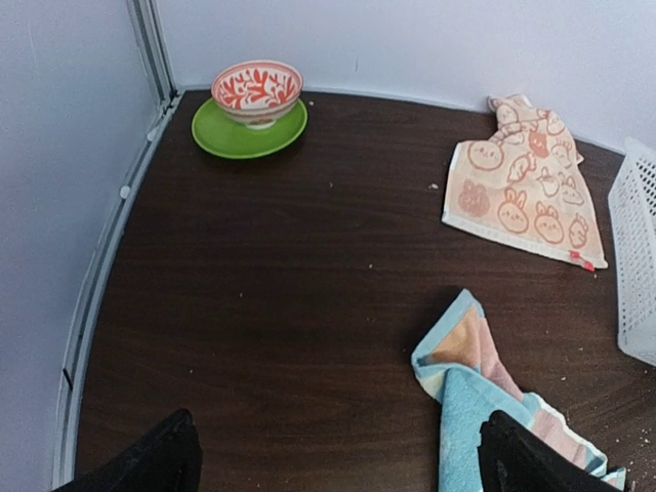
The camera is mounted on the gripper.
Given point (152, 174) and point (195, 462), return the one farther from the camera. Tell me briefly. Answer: Point (152, 174).
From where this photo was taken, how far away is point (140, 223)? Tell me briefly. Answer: Close to 0.344 meters.
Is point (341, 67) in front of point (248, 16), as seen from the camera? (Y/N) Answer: N
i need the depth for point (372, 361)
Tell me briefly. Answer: That's 0.299 meters.
